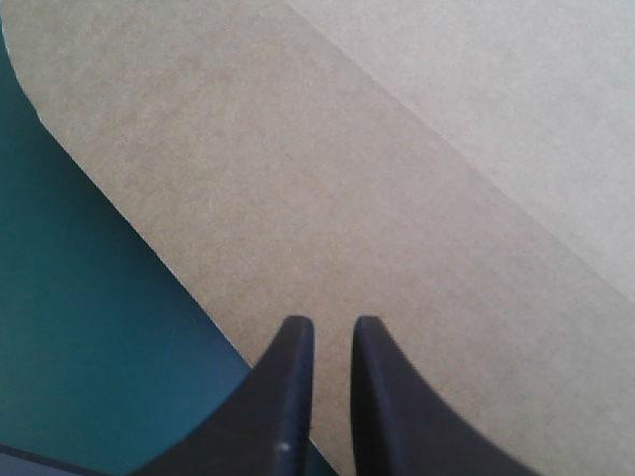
Give me the direct distance from pixel (462,447) to pixel (378,473). Report lengths in centimetres.
-> 1.3 cm.
Which is closer: pixel (186,308), pixel (378,473)?
A) pixel (186,308) B) pixel (378,473)
-> B)
Find the distance between pixel (471,472) and the camera.
A) 4.1 cm B) 6.6 cm C) 2.5 cm D) 10.7 cm
-> B)
camera to pixel (205,443) distance pls
A) 3.5 cm B) 7.2 cm
-> B)
So how far away from us is pixel (156,226) in this picture?
A) 16.2 cm B) 7.7 cm
-> A)
What is the distance between the camera and pixel (462,447)?
A) 18.9 cm B) 11.7 cm C) 7.2 cm
-> C)
